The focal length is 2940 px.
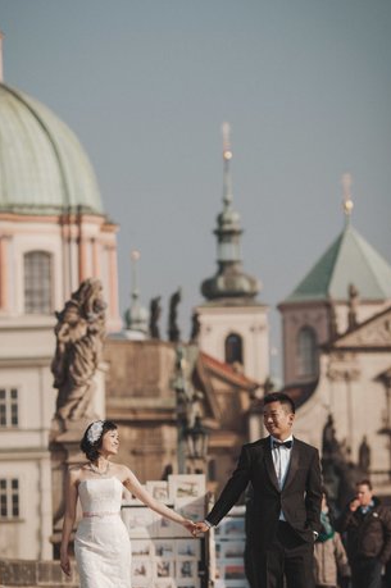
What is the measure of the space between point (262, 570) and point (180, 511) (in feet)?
20.8

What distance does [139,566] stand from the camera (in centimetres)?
2441

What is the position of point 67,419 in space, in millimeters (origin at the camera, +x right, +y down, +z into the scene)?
(-1517, 1486, 34726)

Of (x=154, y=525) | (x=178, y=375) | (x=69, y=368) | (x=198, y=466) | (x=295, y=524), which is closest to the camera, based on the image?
(x=295, y=524)

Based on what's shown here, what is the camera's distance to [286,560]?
17.8m

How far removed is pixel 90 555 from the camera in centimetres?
1868

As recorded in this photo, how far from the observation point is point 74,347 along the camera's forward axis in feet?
113

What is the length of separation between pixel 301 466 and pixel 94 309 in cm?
1774

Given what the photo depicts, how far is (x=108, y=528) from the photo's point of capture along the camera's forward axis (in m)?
18.7

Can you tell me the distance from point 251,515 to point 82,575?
4.43 feet

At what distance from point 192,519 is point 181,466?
122 feet

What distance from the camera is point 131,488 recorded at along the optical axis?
18752mm

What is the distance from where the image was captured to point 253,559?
703 inches

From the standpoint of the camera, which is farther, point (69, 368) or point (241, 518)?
point (69, 368)

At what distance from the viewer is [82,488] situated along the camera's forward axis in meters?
18.7

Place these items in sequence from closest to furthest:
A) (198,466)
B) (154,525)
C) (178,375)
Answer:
1. (154,525)
2. (198,466)
3. (178,375)

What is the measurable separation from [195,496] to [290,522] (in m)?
6.49

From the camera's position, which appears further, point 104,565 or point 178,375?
point 178,375

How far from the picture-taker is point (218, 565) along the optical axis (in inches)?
1023

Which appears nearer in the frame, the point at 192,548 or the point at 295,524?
the point at 295,524

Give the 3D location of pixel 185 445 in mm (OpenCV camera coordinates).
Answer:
(-194, 2869, 55694)

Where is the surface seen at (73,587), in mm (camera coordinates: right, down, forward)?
(-1170, 2822, 28200)

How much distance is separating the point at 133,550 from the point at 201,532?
566 cm
